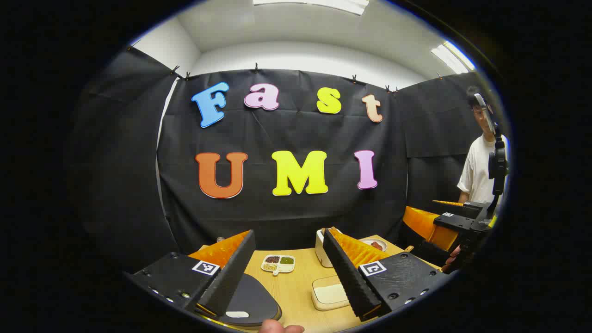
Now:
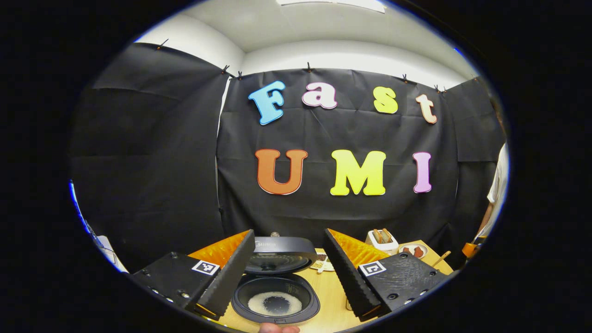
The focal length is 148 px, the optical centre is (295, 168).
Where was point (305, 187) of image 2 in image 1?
[247, 189]
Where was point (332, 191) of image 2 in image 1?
[274, 192]
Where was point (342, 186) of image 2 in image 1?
[283, 186]
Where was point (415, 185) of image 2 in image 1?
[359, 182]
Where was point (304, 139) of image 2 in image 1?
[244, 141]
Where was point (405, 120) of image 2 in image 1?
[348, 119]
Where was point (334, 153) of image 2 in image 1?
[274, 155]
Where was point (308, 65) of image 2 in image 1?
[256, 66]
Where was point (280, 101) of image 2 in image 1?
[222, 103]
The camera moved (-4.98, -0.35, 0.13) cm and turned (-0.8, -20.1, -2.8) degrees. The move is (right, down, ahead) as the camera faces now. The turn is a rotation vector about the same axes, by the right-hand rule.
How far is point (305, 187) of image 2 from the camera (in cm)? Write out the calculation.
In image 1: (247, 189)
Lens distortion: small
With the camera's turn undone = (247, 189) rotated by (0.8, 20.1, 2.8) degrees = (300, 185)
Disparity in x = 300 - 305 = -5 px, too small to triangulate
Depth ≈ 82.4 cm
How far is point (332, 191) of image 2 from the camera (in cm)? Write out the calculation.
In image 1: (274, 192)
Lens distortion: small
With the camera's turn undone = (274, 192) rotated by (0.8, 20.1, 2.8) degrees = (325, 190)
Disparity in x = 325 - 332 = -7 px, too small to triangulate
Depth ≈ 80.7 cm
